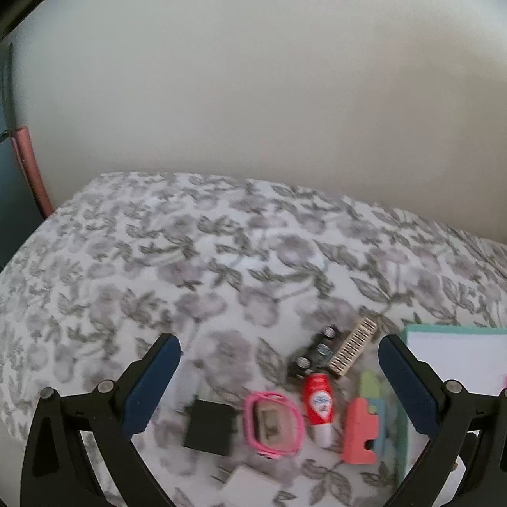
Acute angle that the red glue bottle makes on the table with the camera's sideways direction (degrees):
89
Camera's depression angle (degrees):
45
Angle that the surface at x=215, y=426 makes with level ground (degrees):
4
